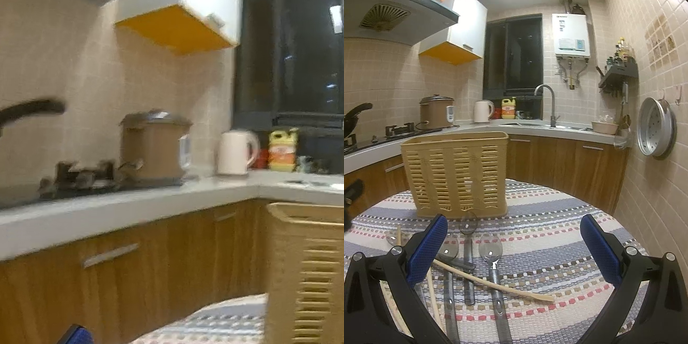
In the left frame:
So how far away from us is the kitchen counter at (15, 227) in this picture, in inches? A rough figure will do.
15 in
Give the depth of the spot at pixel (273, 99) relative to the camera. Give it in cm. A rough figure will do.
174 cm
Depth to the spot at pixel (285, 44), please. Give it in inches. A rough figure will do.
67 in
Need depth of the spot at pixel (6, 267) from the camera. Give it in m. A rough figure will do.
0.38 m
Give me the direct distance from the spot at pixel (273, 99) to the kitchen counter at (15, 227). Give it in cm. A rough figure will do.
164 cm
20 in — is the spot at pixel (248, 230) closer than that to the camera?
no
